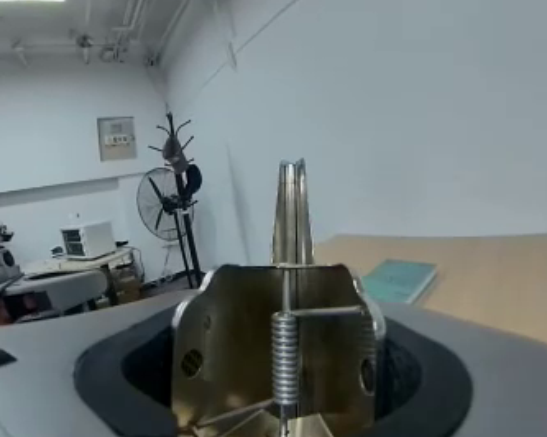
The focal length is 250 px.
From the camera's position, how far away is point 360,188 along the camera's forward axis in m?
1.20

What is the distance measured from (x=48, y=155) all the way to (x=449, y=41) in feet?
12.50

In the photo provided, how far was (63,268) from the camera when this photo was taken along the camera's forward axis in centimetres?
148.5

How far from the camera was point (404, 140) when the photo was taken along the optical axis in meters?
0.96

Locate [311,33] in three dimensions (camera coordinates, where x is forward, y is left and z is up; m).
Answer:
(1.123, -0.217, 1.012)

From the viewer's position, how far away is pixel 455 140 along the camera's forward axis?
80.1 centimetres

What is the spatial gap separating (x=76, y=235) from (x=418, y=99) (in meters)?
2.38

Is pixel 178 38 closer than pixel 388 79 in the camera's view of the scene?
No

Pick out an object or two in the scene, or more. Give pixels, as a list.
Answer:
- clip (280, 317)

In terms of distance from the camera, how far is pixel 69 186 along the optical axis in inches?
100.52

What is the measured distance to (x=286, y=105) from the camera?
1.43 metres

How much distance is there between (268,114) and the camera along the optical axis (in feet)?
5.14

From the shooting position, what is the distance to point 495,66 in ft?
1.96

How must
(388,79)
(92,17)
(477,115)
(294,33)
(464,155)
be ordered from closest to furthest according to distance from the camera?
(477,115)
(464,155)
(388,79)
(294,33)
(92,17)

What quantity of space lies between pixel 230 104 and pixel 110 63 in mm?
2280

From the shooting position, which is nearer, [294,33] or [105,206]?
[294,33]

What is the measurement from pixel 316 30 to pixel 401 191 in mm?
967

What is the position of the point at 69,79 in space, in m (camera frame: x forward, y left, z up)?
(2.312, 2.659, 1.656)
